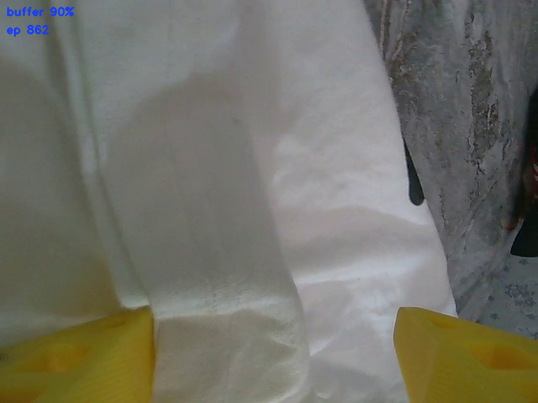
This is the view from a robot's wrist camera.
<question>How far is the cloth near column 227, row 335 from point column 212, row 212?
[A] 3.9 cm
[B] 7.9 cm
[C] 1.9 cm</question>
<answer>[A] 3.9 cm</answer>
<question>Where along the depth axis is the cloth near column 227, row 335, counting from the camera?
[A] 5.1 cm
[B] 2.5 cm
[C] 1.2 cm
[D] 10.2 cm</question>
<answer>[D] 10.2 cm</answer>
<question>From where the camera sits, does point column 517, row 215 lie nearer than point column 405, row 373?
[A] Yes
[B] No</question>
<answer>[B] No</answer>
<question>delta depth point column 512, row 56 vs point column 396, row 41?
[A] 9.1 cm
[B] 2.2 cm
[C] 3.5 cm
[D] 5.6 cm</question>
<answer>[A] 9.1 cm</answer>
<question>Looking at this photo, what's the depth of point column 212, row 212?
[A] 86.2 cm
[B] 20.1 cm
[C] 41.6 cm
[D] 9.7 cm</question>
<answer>[D] 9.7 cm</answer>
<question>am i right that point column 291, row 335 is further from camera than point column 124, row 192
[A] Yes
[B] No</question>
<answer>[A] Yes</answer>
